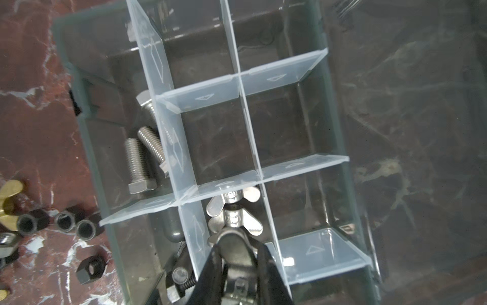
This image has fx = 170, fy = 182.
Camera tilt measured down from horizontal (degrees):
88 degrees
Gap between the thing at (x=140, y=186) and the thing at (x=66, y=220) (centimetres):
7.6 centimeters
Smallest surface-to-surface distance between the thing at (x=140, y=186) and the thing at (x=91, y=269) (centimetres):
8.7 centimeters
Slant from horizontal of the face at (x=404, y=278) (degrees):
0 degrees
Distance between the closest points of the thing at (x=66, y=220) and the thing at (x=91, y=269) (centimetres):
3.1 centimeters
